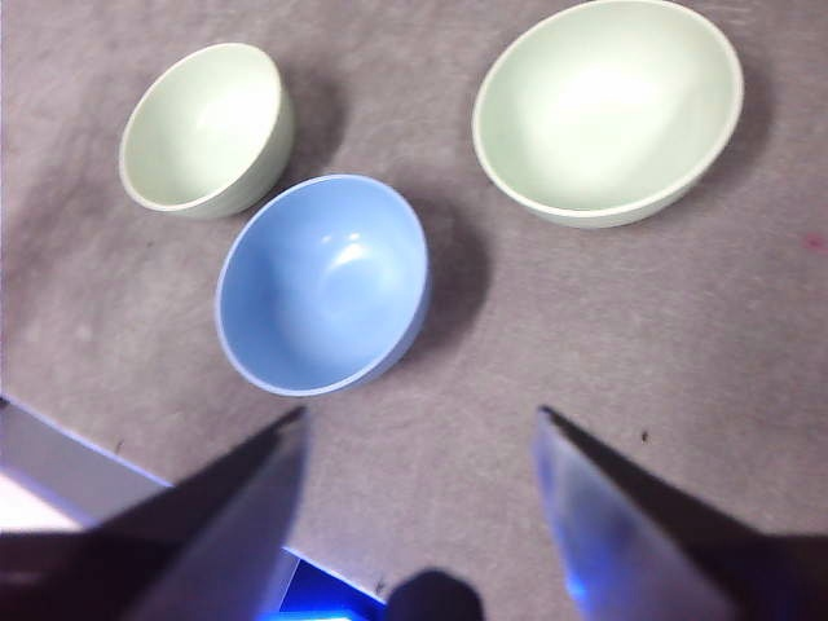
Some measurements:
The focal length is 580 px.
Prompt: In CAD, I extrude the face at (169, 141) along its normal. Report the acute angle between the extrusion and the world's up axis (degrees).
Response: 59°

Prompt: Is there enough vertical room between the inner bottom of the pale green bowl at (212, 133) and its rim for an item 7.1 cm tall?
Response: no

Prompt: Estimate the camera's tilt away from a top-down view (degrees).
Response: 28°

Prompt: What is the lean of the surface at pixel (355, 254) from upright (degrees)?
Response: 69°

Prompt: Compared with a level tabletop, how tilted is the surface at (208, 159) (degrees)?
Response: 21°

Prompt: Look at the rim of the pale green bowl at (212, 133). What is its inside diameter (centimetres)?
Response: 12.7 cm

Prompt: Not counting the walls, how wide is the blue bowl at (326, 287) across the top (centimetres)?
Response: 13.3 cm

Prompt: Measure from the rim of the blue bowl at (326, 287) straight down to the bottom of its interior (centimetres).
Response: 5.2 cm

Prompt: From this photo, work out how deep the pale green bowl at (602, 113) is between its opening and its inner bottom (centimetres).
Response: 5.3 cm

